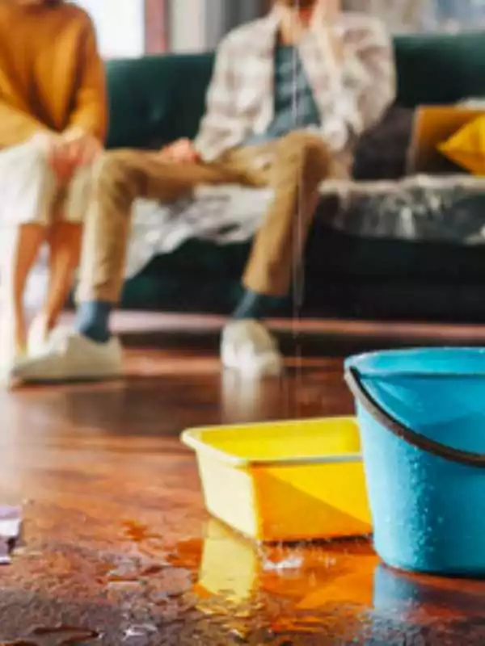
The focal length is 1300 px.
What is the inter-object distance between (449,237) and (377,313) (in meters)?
0.24

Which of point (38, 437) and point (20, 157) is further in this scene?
point (20, 157)

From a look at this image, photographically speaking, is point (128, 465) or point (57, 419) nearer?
point (128, 465)

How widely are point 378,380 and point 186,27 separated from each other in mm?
2071

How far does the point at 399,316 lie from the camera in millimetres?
2988

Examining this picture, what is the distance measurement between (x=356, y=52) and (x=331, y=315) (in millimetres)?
635

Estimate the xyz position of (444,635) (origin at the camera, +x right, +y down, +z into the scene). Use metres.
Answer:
(0.17, 0.26, 1.10)

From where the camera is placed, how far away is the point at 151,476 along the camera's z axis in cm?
177

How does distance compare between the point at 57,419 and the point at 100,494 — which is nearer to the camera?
the point at 100,494

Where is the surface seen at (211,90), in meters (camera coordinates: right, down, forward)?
(-0.08, -0.56, 3.17)

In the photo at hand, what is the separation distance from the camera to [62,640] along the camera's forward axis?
1.08 meters

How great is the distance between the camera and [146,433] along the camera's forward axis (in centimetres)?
210

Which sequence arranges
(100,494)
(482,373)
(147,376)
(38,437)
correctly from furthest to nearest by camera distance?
(147,376) > (38,437) > (100,494) > (482,373)

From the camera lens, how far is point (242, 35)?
312cm

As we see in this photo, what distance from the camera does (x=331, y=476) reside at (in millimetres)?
1426

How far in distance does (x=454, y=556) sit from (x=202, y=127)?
2.03 metres

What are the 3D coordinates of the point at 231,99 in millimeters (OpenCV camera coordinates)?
(-26, -535, 3117)

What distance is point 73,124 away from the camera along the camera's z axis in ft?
10.1

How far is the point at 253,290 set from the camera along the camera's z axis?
9.81 feet

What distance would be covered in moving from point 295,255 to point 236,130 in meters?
0.35

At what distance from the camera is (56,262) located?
10.1 feet

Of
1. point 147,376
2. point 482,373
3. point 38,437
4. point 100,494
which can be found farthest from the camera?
point 147,376

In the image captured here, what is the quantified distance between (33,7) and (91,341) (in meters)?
0.80
